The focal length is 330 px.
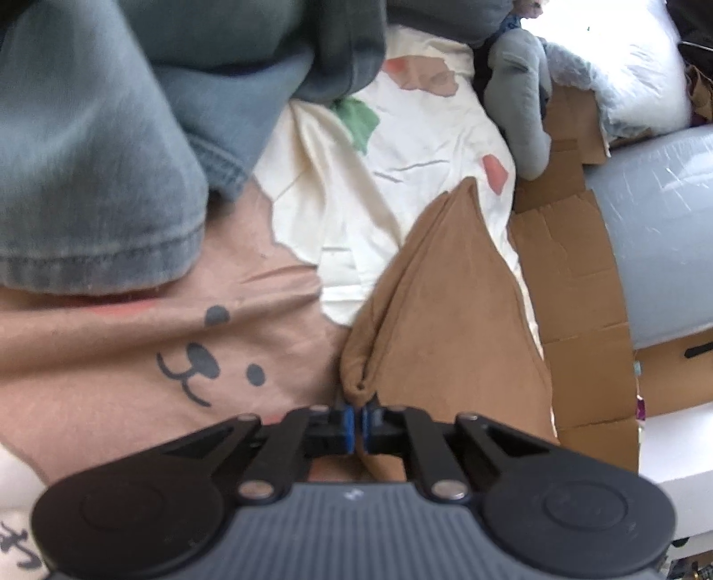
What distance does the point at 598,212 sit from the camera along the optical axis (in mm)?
531

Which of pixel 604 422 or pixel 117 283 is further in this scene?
pixel 604 422

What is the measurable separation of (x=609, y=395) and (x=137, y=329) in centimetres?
81.7

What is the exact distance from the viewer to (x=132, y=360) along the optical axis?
99 millimetres

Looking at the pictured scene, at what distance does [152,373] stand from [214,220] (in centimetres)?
7.6

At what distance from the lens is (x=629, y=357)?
20.62 inches

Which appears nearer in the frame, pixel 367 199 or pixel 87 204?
pixel 87 204

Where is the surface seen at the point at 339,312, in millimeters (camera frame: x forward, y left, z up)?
(190, 8, 1)

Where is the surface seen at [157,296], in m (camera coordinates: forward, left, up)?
(0.106, 0.072, 0.007)

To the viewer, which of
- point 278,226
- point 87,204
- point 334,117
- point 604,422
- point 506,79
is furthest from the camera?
point 604,422

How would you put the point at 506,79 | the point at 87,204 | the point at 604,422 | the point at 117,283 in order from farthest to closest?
the point at 604,422 > the point at 506,79 > the point at 117,283 > the point at 87,204

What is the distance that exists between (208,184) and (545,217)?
0.718 meters

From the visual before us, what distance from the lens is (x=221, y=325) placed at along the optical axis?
120 mm

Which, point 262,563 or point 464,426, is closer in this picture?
point 262,563

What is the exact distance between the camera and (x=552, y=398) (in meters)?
0.646

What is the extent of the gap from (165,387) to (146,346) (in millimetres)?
18

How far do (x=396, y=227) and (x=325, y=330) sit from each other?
113 millimetres

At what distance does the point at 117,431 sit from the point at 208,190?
0.104 meters

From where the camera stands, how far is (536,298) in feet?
2.169

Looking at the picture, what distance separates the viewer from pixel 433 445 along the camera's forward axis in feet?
0.253

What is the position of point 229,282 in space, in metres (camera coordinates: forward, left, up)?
(0.140, 0.055, 0.014)

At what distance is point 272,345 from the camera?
5.85 inches

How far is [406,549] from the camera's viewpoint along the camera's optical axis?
45mm
